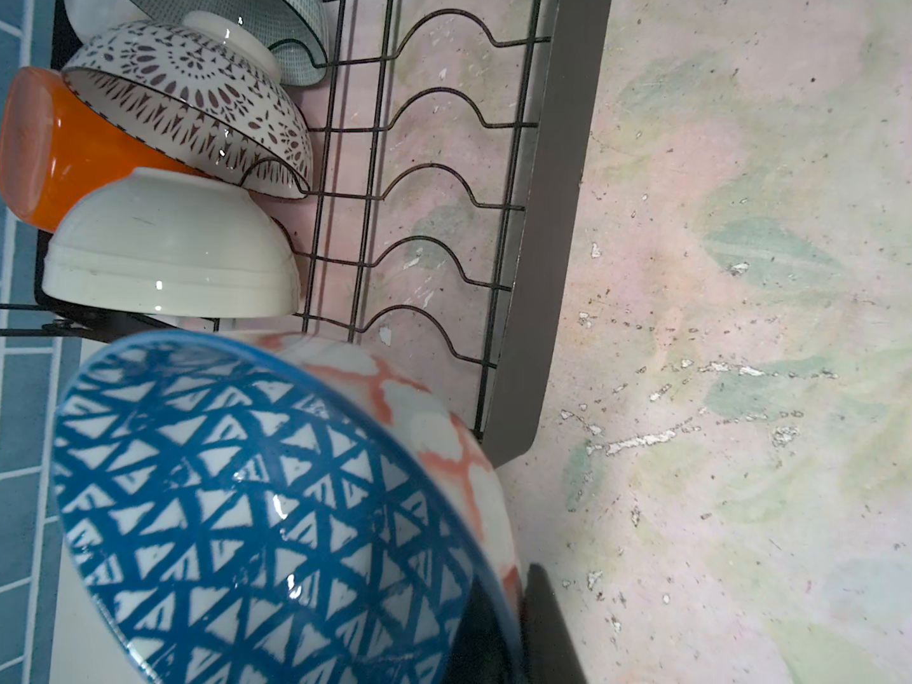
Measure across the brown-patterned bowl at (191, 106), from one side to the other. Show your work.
Physical size ≈ 8.1 cm
Edges: (171, 158), (240, 29)
Size in the image = √((240 − 171)² + (158 − 29)²) = 146 px
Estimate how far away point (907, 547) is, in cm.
15.8
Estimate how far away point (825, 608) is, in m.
0.169
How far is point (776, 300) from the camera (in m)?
0.175
